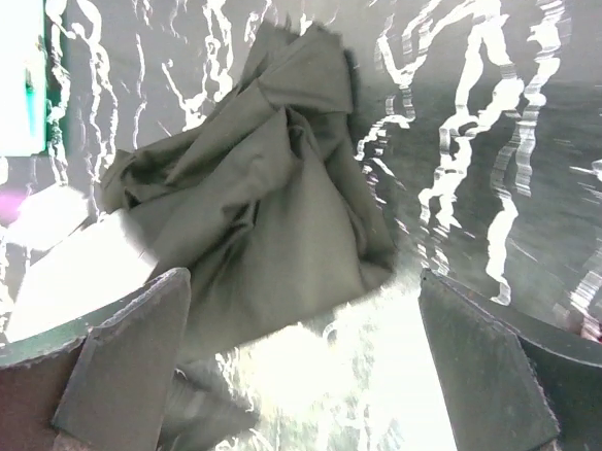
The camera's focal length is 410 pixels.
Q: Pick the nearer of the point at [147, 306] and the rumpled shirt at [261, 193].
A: The point at [147, 306]
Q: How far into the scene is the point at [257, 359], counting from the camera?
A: 14.4in
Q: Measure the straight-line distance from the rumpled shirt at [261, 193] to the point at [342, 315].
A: 5.5in
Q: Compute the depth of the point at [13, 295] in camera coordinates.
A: 18.3in
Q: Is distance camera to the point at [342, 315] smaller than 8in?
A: No
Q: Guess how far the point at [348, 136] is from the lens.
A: 11.8in
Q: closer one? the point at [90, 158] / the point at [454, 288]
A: The point at [454, 288]
